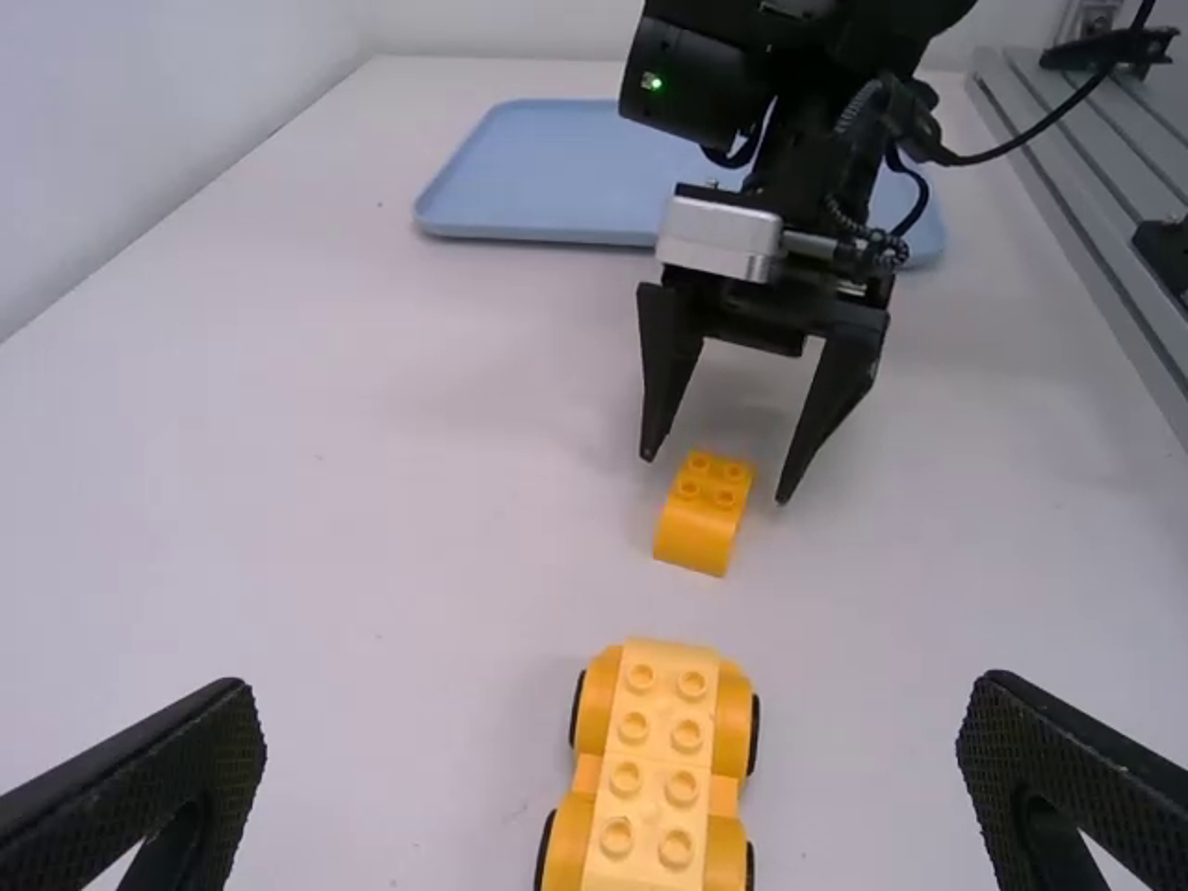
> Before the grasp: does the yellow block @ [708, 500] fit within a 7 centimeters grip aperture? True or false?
true
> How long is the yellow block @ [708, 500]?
4.9 centimeters
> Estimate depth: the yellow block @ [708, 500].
30.5 centimeters
